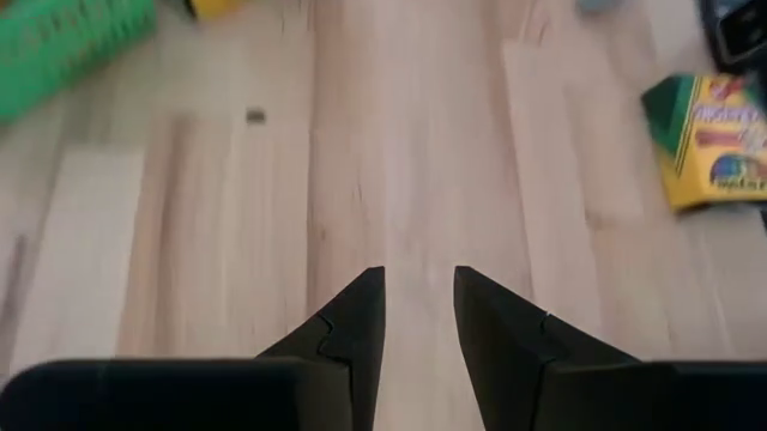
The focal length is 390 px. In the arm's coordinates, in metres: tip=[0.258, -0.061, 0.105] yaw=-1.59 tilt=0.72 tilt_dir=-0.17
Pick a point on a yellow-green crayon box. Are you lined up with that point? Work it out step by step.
Yellow-green crayon box: at (707, 125)
Spot straight below the gripper: (378, 325)
Error right in the image: about 0.228 m
Error up in the image: about 0.136 m
Image right, in the arm's axes = (cos(yaw), sin(yaw)) = (cos(-1.59), sin(-1.59)) = (-0.019, -1.000)
Image up, in the arm's axes = (-sin(yaw), cos(yaw)) = (1.000, -0.019)
Move = error right * image right + error up * image up = 0.228 * (-0.019, -1.000) + 0.136 * (1.000, -0.019) = (0.132, -0.231) m
Target = tip + move = (0.258, -0.061) + (0.132, -0.231) = (0.390, -0.292) m
Distance to move = sqrt(0.132^2 + (-0.231)^2) = 0.266 m
Lined up (within 0.02 m)? 0.266 >= 0.02, so no
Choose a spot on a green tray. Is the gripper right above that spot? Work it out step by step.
Green tray: at (62, 35)
Spot straight below the gripper: (378, 325)
Error right in the image: about -0.171 m
Error up in the image: about 0.139 m
Image right, in the arm's axes = (cos(yaw), sin(yaw)) = (cos(-1.59), sin(-1.59)) = (-0.019, -1.000)
Image up, in the arm's axes = (-sin(yaw), cos(yaw)) = (1.000, -0.019)
Move = error right * image right + error up * image up = -0.171 * (-0.019, -1.000) + 0.139 * (1.000, -0.019) = (0.142, 0.168) m
Target = tip + move = (0.258, -0.061) + (0.142, 0.168) = (0.400, 0.107) m
Distance to move = sqrt(0.142^2 + 0.168^2) = 0.220 m
Lined up (within 0.02 m)? 0.220 >= 0.02, so no
